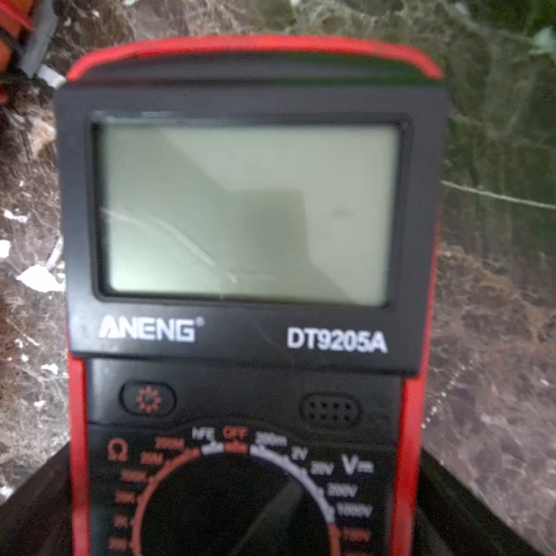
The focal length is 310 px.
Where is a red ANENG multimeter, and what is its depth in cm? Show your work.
Location: (251, 157)
Opposite edges: (67, 296), (432, 296)
Size in the image = 432 − 67 = 365 px
True size ≈ 6.8 cm
Distance from the camera = focal length × true size / size in the image = 310 × 6.8 / 365 = 5.8 cm
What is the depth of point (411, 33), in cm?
11.8
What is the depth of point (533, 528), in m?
0.139
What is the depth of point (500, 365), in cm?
13.1
